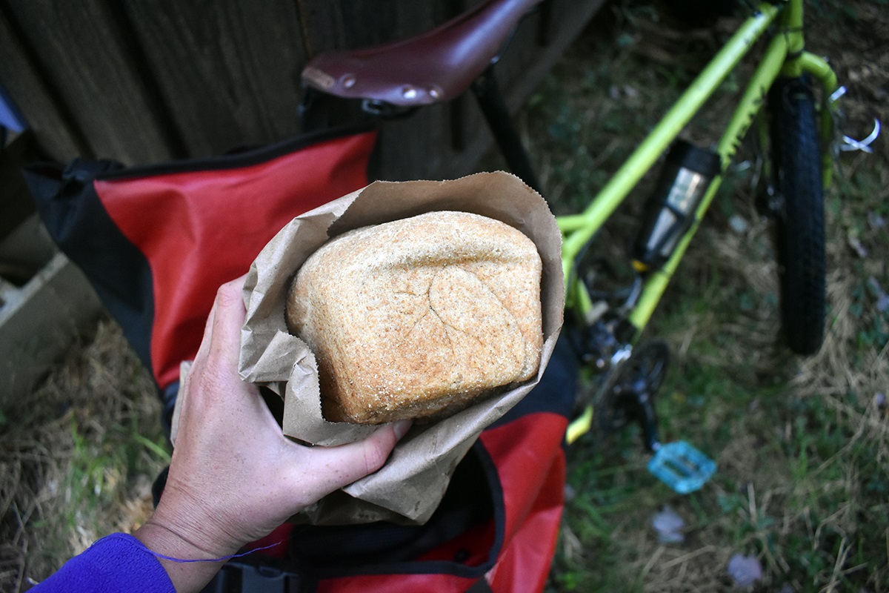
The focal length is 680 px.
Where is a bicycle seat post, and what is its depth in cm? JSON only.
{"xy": [503, 126], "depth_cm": 72.5}
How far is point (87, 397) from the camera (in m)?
0.875
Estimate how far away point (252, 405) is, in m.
0.449
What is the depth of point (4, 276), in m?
0.813
